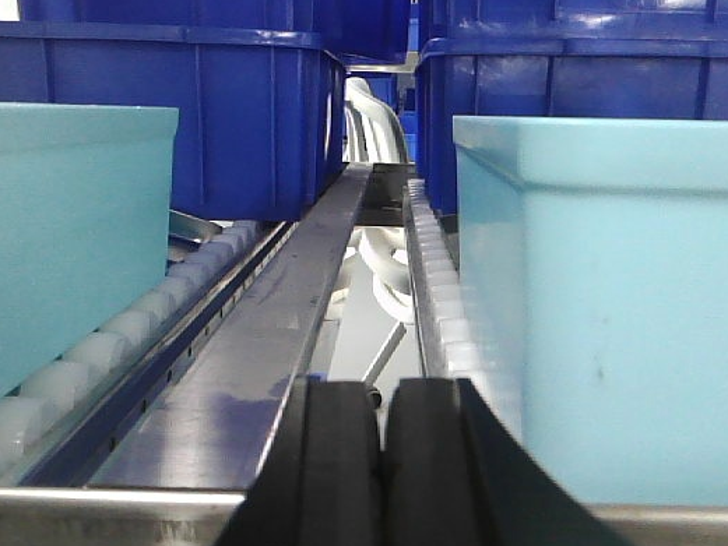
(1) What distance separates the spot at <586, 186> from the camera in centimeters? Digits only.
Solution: 20.1
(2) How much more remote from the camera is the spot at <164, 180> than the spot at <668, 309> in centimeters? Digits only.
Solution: 22.6
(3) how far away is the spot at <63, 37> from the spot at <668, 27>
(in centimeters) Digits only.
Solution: 53.2
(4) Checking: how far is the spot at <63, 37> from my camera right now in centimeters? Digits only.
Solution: 59.2
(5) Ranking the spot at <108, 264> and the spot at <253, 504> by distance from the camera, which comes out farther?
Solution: spot at <108, 264>
